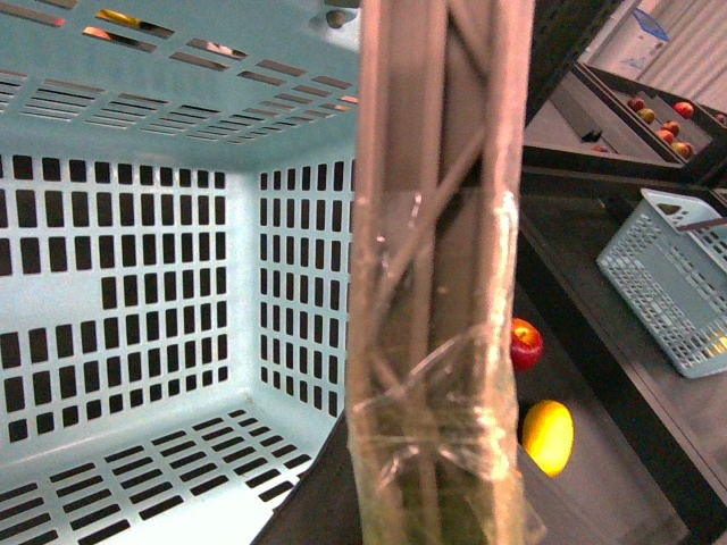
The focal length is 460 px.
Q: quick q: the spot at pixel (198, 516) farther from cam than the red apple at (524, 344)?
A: No.
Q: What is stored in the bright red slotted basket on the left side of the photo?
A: That basket is pale blue, not red.
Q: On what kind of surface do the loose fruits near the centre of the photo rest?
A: They rest on a dark, flat surface.
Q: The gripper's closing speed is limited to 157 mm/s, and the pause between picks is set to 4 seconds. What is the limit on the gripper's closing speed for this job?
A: The gripper's closing speed is limited to 157 mm/s.
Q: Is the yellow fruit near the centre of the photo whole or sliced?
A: Whole
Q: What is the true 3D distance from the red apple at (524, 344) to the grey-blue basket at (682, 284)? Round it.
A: About 0.47 meters.
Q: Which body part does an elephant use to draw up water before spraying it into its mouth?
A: Its trunk
